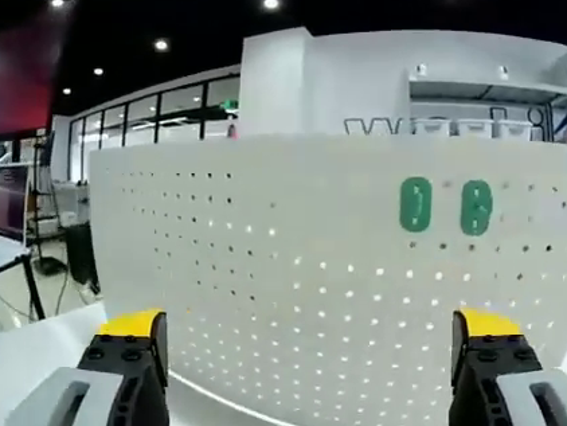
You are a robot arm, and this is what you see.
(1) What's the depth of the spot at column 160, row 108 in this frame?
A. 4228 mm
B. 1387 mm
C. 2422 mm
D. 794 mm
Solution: A
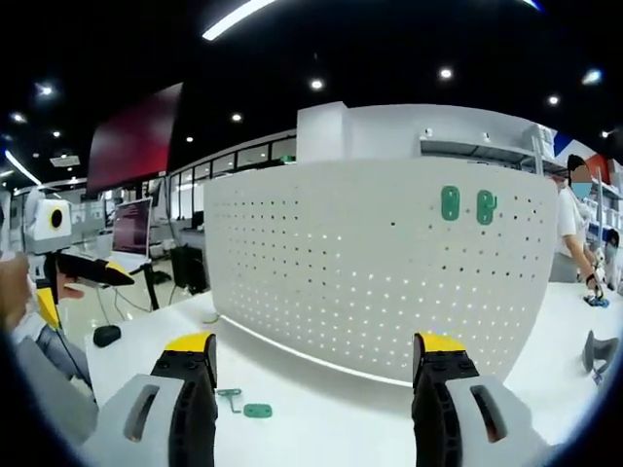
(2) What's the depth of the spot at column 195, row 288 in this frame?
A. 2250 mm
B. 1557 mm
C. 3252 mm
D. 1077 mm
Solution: A
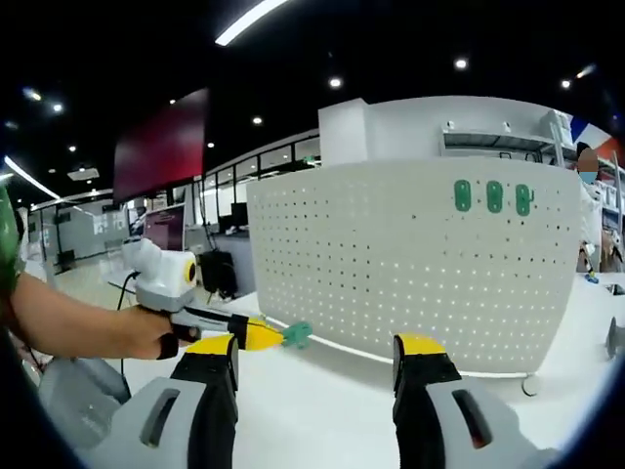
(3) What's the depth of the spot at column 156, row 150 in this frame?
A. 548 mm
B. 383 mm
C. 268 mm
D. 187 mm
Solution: A
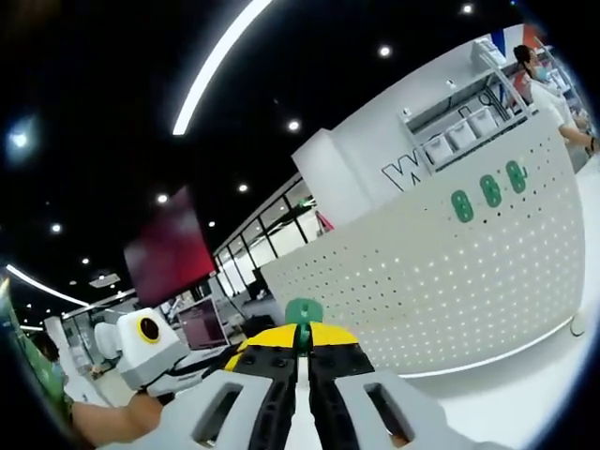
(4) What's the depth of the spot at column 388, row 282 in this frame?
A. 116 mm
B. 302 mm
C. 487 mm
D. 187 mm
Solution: B
